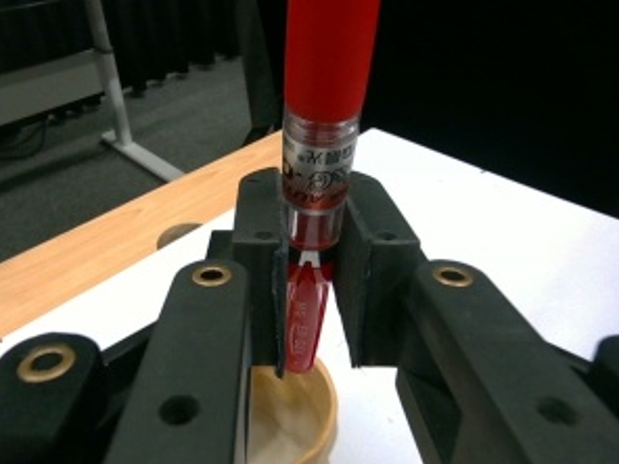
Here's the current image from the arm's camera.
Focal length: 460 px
<question>Between the red pen seen at (329, 40) and point (120, 138), which is further from where the shot was taken?</question>
<answer>point (120, 138)</answer>
<question>please estimate depth for point (151, 5)
(in cm)</question>
<answer>204.2 cm</answer>
<question>Is distance camera to point (164, 233) smaller than 20 cm?</question>
<answer>no</answer>
